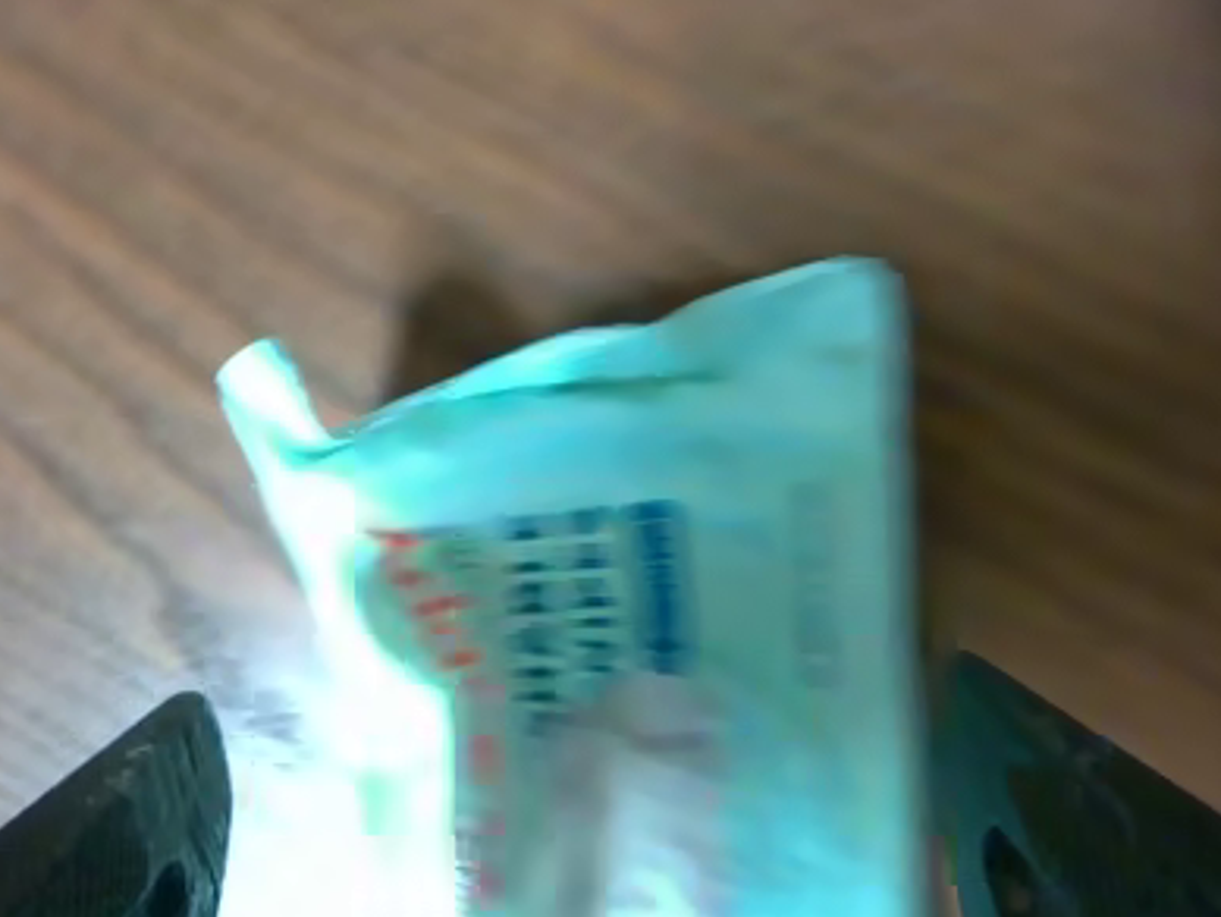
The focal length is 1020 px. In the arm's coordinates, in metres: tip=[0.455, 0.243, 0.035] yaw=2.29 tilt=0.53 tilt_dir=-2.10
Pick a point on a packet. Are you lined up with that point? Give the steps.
Packet: pixel (619, 585)
Going straight down, the gripper lands at: (577, 715)
Error right in the picture ≈ 0.005 m
Error up in the picture ≈ 0.014 m
Picture right, in the arm's axes = (cos(yaw), sin(yaw)) = (cos(2.29), sin(2.29)) = (-0.659, 0.752)
Picture up, in the arm's axes = (-sin(yaw), cos(yaw)) = (-0.752, -0.659)
Move = error right × picture right + error up × picture up = 0.005 × (-0.659, 0.752) + 0.014 × (-0.752, -0.659) = (-0.014, -0.005) m
New position = tip + move = (0.455, 0.243) + (-0.014, -0.005) = (0.441, 0.238) m
Distance to move = √((-0.014)² + (-0.005)²) = 0.015 m
Lined up (within 0.02 m)? 0.015 < 0.02, so yes
